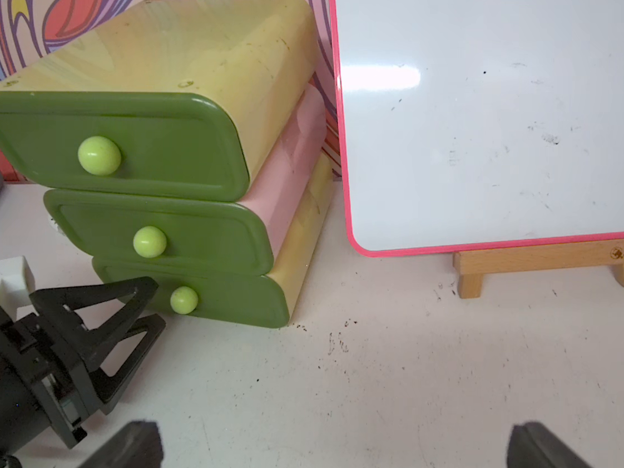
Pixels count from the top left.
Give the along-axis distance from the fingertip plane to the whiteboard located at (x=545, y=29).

That'd be 28.9 centimeters.

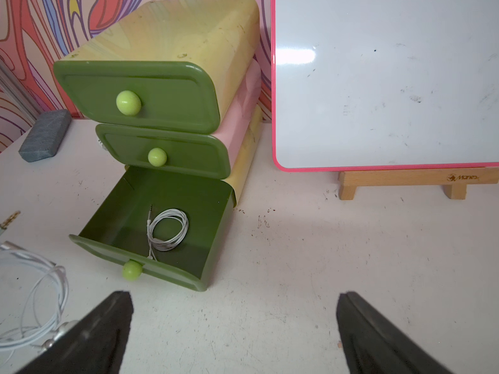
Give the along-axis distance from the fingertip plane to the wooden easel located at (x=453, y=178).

That'd be 20.2 centimeters.

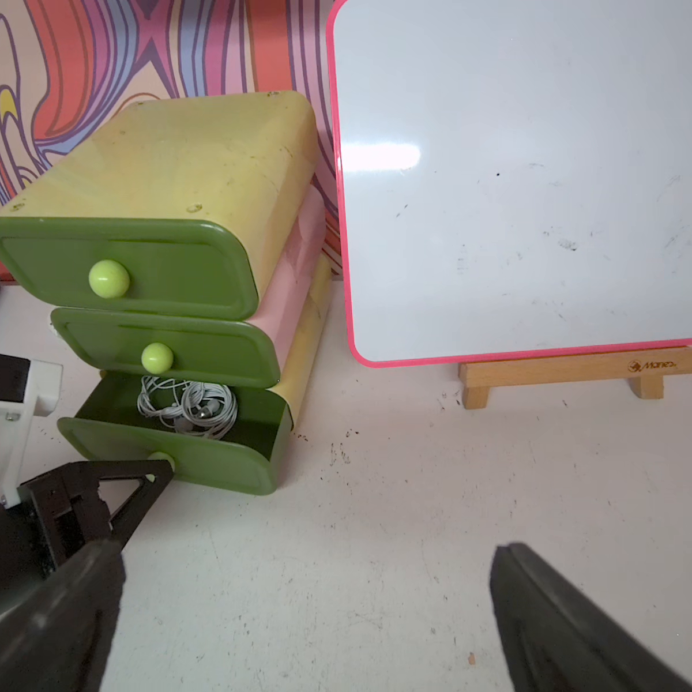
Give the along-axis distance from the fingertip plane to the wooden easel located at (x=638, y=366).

That'd be 22.4 centimeters.

